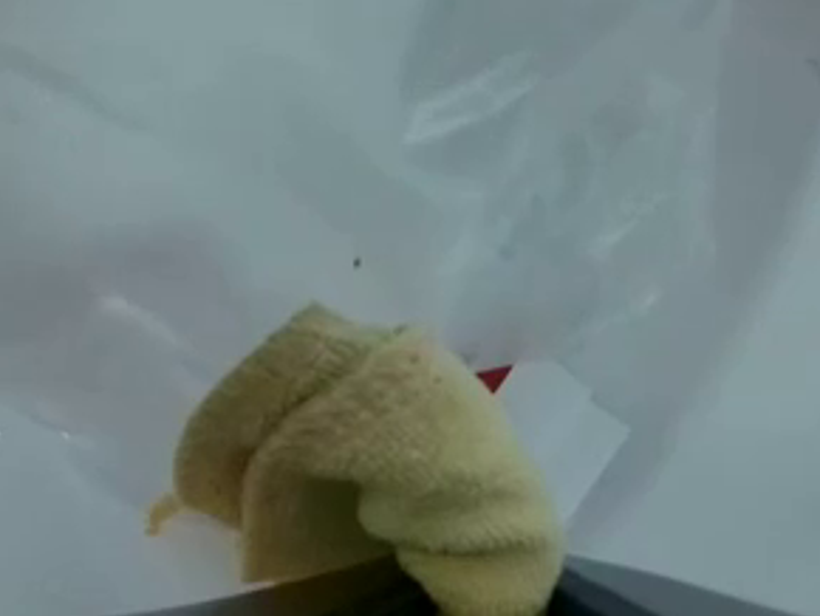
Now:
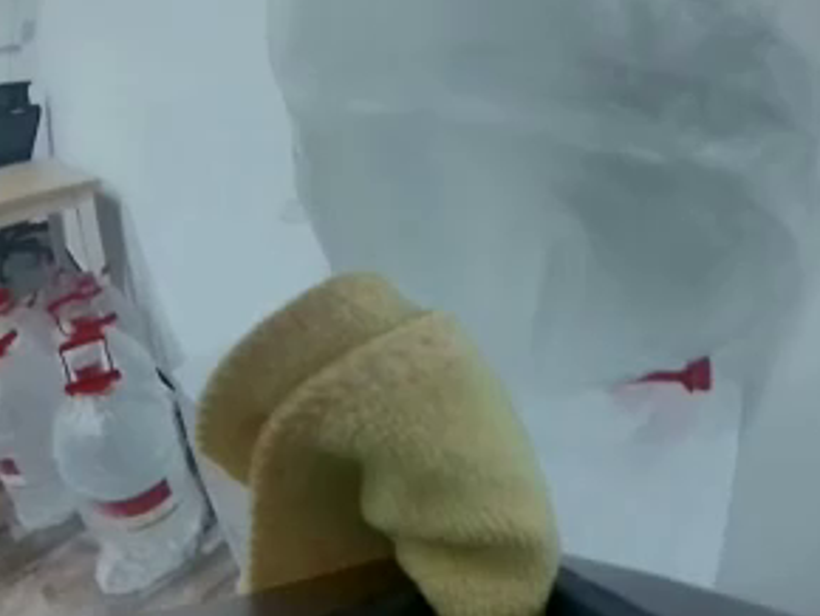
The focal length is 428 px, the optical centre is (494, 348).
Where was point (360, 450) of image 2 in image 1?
moved
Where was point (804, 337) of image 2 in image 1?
[734, 370]
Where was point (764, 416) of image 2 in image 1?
[665, 472]
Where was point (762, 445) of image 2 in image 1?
[659, 508]
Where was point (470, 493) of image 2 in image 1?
moved
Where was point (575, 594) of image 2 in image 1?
on the gripper
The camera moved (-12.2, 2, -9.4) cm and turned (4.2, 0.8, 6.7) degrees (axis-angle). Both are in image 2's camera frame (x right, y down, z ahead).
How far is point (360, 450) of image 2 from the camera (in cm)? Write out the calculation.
Match in image 1: it moved, so can't triangulate
Estimated depth: about 8.1 cm
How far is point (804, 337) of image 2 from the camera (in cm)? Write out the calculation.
Match in image 1: (734, 370)
Lens distortion: too large to triangulate
Estimated depth: about 28.7 cm
